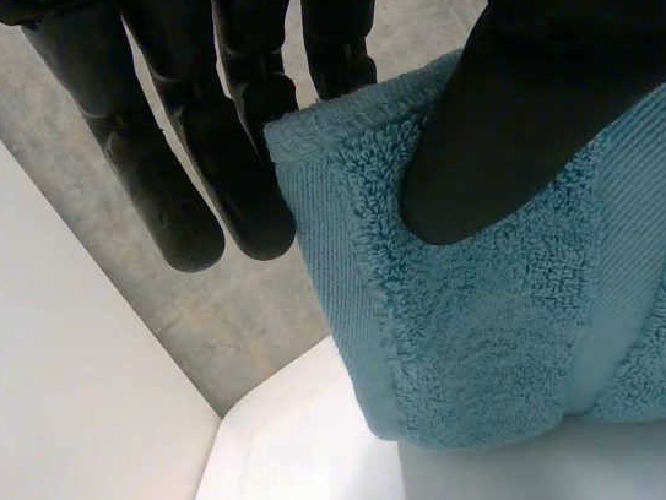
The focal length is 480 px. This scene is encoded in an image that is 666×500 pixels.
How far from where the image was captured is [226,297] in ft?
2.07

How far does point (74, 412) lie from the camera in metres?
0.40

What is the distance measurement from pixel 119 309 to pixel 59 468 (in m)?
0.25

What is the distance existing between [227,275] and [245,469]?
263 mm

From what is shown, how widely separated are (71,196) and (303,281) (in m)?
0.32

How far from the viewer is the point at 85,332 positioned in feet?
1.59

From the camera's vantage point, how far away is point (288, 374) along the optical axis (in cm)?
60.2

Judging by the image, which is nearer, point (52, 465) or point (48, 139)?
point (52, 465)

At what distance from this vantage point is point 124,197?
1.999 ft

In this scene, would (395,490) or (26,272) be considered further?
(26,272)

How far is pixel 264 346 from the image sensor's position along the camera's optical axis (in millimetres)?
642

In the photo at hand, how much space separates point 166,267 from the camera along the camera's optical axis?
622mm

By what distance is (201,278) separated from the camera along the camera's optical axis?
627mm

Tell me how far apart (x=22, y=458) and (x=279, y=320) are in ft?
1.15

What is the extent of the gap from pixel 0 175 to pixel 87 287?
6.27 inches

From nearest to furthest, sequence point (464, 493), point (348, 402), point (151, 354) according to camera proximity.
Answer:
point (464, 493)
point (348, 402)
point (151, 354)

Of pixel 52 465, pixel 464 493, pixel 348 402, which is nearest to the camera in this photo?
pixel 464 493

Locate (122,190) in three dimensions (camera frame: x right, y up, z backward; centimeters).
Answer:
(-26.9, 7.6, -60.8)

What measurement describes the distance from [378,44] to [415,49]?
47 mm

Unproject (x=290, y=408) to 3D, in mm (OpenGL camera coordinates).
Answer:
(-45, -168, -502)

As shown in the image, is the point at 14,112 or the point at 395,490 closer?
the point at 395,490

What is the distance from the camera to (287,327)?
642 millimetres

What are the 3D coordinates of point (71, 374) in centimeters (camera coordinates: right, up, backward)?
(-23.7, -11.3, -42.6)
